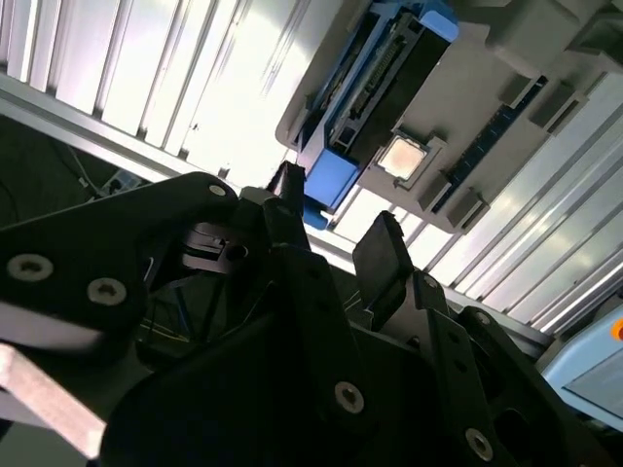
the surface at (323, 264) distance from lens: 9.7 centimeters
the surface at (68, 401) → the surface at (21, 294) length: 1.8 centimeters
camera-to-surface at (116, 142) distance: 35.3 centimeters
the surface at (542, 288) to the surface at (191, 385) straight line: 47.0 centimeters
